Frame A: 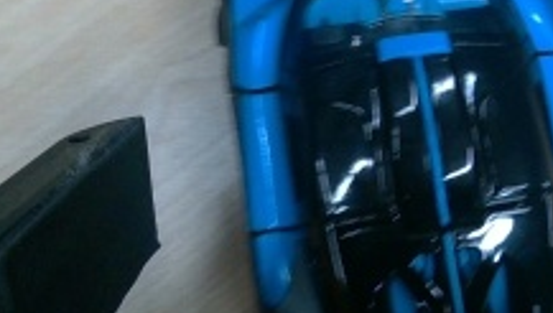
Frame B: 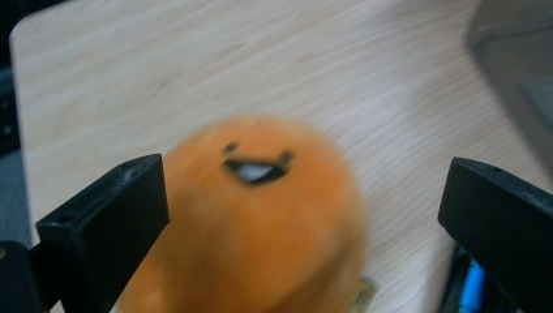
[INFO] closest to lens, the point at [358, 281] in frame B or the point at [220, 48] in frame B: the point at [358, 281] in frame B
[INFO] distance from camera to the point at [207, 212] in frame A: 12.1 centimeters
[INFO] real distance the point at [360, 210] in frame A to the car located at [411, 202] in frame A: 0.8 centimeters
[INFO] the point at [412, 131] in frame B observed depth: 23.5 centimeters
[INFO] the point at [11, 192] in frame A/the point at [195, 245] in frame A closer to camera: the point at [11, 192] in frame A
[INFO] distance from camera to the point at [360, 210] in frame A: 8.8 centimeters
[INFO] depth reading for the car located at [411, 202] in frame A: 8.6 centimeters
